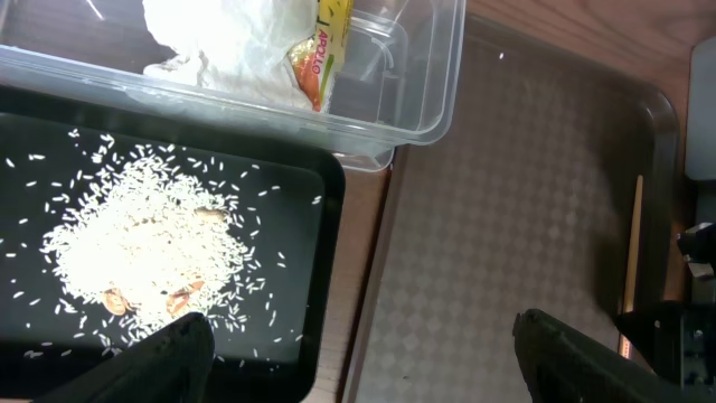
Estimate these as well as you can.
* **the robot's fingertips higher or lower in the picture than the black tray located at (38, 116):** lower
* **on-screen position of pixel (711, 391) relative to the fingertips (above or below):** below
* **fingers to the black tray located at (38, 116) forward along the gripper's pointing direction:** 193 mm
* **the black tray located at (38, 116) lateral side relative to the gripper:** left
